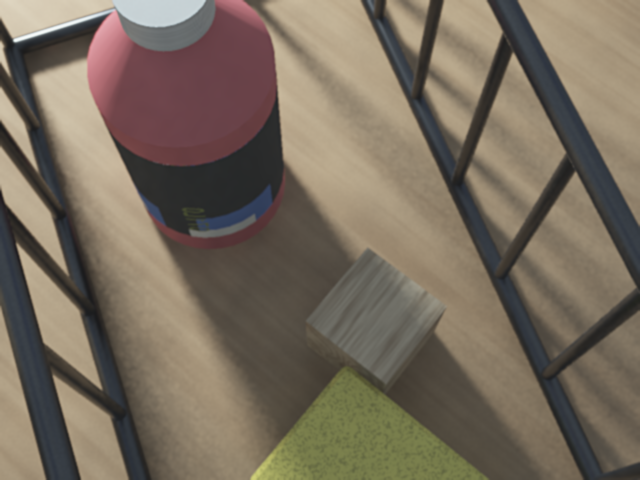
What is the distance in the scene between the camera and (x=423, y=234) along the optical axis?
38.8cm

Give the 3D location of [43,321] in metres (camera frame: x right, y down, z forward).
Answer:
(-0.117, 0.034, 0.374)

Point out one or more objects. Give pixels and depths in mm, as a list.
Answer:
- cube (373, 321): 335 mm

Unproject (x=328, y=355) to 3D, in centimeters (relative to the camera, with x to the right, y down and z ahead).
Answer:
(0.3, 4.7, 35.8)

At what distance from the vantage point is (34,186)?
13.61 inches

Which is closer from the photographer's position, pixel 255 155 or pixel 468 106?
pixel 255 155

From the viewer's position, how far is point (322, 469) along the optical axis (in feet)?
1.060

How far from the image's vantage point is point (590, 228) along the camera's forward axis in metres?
0.389

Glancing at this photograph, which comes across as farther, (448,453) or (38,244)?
(448,453)

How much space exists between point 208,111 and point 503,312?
16.2 centimetres

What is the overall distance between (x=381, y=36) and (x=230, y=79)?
0.481 feet

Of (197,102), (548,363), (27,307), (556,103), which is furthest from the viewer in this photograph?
(548,363)

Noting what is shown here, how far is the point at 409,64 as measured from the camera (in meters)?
0.409

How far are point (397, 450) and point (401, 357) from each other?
34 millimetres

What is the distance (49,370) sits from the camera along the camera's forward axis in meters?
0.236

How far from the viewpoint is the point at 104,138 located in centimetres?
40.4

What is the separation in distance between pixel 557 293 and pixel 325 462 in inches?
5.05

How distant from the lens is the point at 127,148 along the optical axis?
1.008 feet
